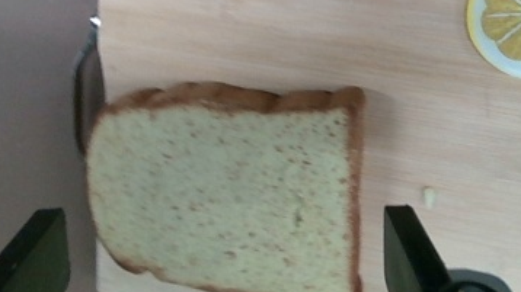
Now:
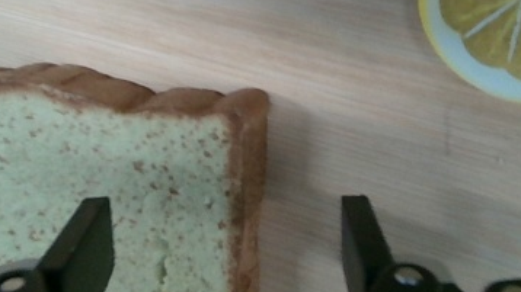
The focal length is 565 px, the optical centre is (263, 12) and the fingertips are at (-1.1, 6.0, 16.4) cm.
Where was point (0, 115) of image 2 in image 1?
[165, 124]
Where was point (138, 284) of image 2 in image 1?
[280, 229]
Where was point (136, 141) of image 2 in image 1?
[277, 132]
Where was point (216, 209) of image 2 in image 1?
[339, 171]
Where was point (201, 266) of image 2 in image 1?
[328, 210]
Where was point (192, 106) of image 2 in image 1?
[317, 103]
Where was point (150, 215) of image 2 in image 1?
[289, 181]
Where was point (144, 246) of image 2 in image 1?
[284, 202]
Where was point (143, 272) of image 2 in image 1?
[283, 221]
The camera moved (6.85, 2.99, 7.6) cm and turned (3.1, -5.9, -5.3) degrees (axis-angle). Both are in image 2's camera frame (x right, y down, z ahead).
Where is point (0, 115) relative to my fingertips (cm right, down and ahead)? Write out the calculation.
Match in image 1: (165, 124)
Lens distortion: small
Without the rotation = (165, 124) rotated by (-3.1, 5.9, 5.3) degrees = (212, 148)
Disparity in x = 212 - 0 = 212 px
Pixels from centre = 212 - 263 = -51 px
Depth = (focal length * move right - pixels from centre * move ahead) / disparity = (565 * 6.85 - (-51) * 7.6) / 212 = (3870.25 - (-387.6)) / 212 = 4257.85 / 212 = 20.1 cm
Right of the camera = (x - centre x) * depth / focal length = (0 - 263) * 20.1 / 565 = -9.4 cm
Down from the camera = (y - centre y) * depth / focal length = (115 - 12) * 20.1 / 565 = 3.7 cm
Offset = (right, down, depth) - fingertips = (-9.4, 3.7, 20.1) - (-1.1, 6.0, 16.4) = (-8.3, -2.3, 3.7) cm
Between the fingers? no
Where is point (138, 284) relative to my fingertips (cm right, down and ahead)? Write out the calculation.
Match in image 1: (280, 229)
Lens distortion: small
Without the rotation = (280, 229) rotated by (-3.1, 5.9, 5.3) degrees = (317, 270)
Disparity in x = 317 - 138 = 179 px
Pixels from centre = 317 - 263 = 54 px
Depth = (focal length * move right - pixels from centre * move ahead) / disparity = (565 * 6.85 - 54 * 7.6) / 179 = (3870.25 - 410.4) / 179 = 3459.85 / 179 = 19.3 cm
Right of the camera = (x - centre x) * depth / focal length = (138 - 263) * 19.3 / 565 = -4.3 cm
Down from the camera = (y - centre y) * depth / focal length = (284 - 12) * 19.3 / 565 = 9.3 cm
Offset = (right, down, depth) - fingertips = (-4.3, 9.3, 19.3) - (-1.1, 6.0, 16.4) = (-3.2, 3.3, 2.9) cm
Between the fingers? no
